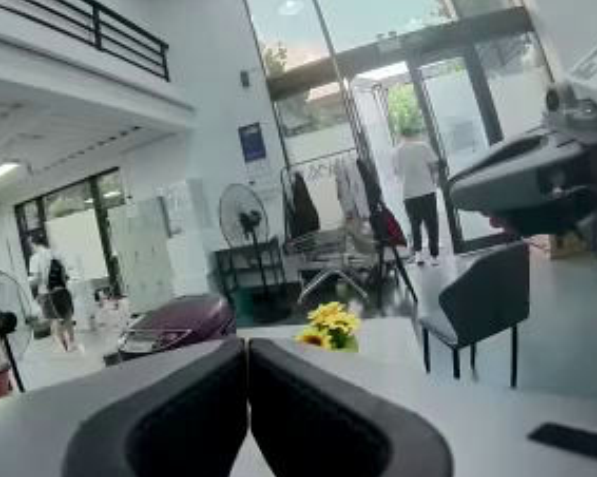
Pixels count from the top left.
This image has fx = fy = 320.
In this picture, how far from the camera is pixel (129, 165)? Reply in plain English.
Relative to the camera, pixel (129, 165) sits at a depth of 417cm.

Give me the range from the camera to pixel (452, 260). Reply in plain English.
Pixel (452, 260) has a depth from the camera of 379cm.

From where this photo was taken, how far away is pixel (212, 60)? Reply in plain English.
Looking through the camera, pixel (212, 60) is about 372cm away.

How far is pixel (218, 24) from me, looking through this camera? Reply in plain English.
Pixel (218, 24) has a depth from the camera of 363cm.

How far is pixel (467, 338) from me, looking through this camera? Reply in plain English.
In camera coordinates, pixel (467, 338) has a depth of 133cm.

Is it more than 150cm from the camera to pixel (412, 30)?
yes

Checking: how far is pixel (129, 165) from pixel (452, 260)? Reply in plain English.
Straight-line distance, pixel (129, 165) to pixel (452, 260): 454cm.

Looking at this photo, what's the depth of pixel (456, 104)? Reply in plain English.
Looking through the camera, pixel (456, 104) is about 359cm away.

